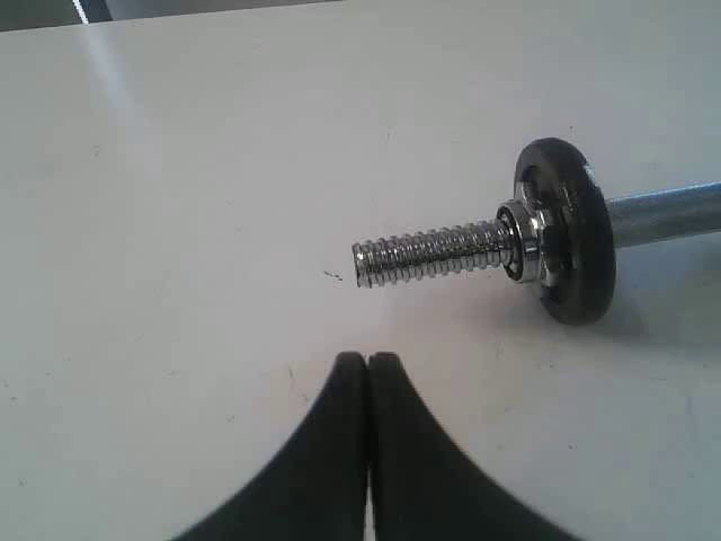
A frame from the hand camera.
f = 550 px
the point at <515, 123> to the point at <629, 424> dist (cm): 24.1
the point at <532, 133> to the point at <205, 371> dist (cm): 27.4
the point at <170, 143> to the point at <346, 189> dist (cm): 14.7
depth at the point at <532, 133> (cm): 39.3
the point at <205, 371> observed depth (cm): 25.2
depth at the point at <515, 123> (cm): 40.3
